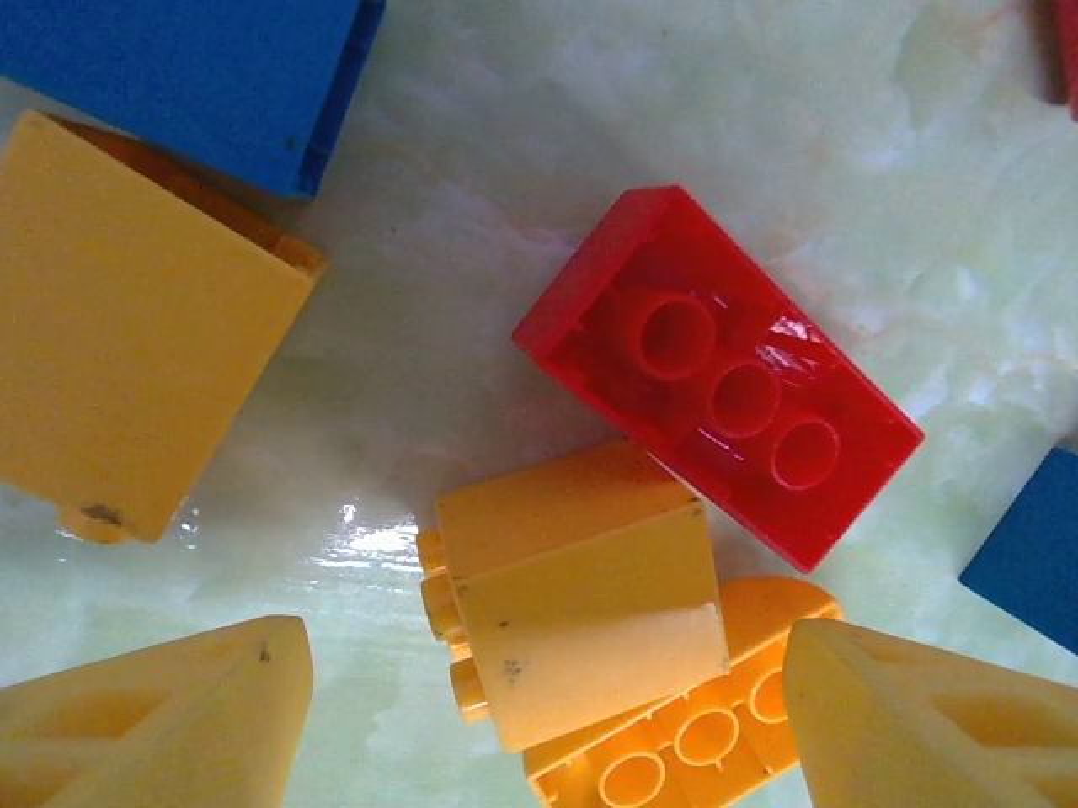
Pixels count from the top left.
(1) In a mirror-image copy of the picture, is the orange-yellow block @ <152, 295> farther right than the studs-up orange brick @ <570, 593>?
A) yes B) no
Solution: A) yes
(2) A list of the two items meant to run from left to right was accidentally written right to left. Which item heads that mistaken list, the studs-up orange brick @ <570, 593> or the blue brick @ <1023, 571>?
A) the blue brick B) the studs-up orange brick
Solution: A) the blue brick
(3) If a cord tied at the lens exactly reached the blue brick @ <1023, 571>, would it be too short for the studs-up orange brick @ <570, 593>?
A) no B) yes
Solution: A) no
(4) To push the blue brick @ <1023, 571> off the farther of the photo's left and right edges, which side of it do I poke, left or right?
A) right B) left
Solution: A) right
